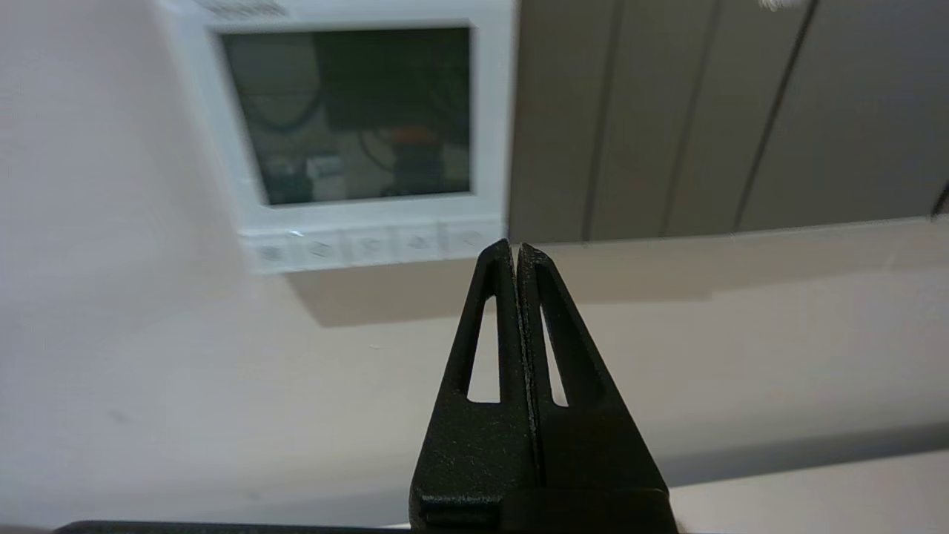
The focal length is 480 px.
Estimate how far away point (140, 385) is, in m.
0.215
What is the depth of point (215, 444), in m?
0.246
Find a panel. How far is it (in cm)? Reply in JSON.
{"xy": [348, 222], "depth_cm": 15.8}
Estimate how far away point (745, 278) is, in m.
0.225
